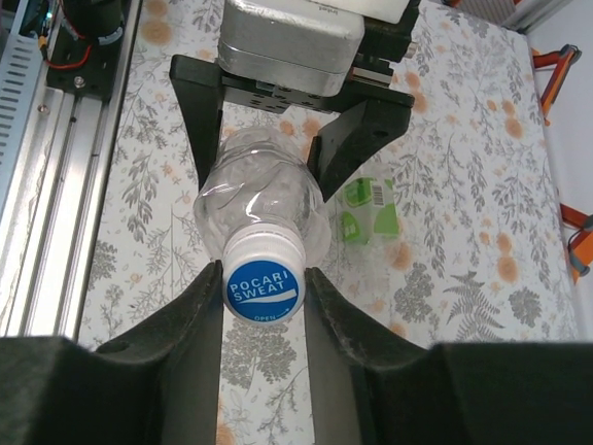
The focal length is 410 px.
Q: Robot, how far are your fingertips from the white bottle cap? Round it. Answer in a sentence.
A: From the end effector fingertips to the white bottle cap it is 0.02 metres.
